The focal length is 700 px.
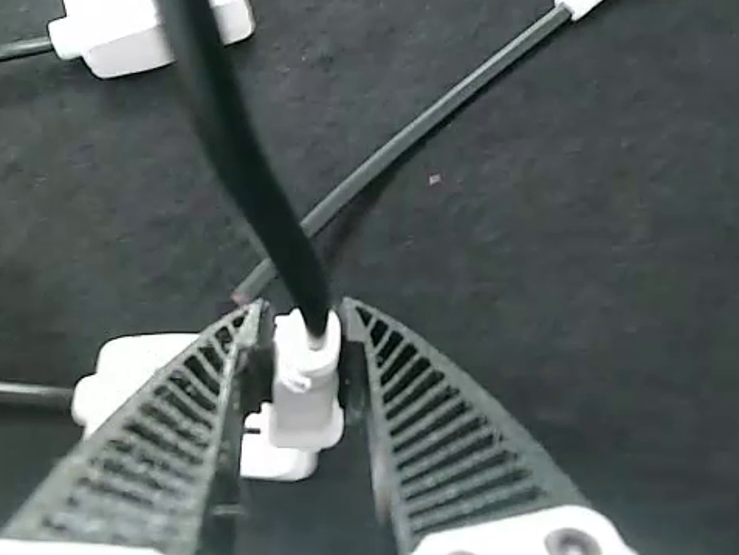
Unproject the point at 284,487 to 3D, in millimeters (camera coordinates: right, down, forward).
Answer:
(-20, 49, 168)

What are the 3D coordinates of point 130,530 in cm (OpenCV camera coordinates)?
(-2.7, 2.9, 8.1)

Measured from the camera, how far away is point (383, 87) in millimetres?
200

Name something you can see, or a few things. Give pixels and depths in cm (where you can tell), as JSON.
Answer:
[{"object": "white outlet socket", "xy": [121, 382]}, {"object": "white two-prong plug", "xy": [298, 388], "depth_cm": 12.0}]

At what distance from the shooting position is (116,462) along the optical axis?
0.296ft

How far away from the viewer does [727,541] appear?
15.6cm

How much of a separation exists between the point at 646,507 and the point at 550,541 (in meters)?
0.091

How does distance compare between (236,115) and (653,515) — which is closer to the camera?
(236,115)

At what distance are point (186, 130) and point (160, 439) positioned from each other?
0.126 metres

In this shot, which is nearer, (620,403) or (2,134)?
(620,403)

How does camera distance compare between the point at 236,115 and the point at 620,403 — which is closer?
the point at 236,115

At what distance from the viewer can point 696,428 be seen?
6.46 inches

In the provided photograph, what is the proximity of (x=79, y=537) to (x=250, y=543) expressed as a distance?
0.294 ft

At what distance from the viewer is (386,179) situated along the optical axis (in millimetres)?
191

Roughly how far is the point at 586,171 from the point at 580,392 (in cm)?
5.8

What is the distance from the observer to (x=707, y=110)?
7.42 inches

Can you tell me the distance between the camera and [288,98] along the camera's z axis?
7.93 inches

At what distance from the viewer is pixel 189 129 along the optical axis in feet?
0.658
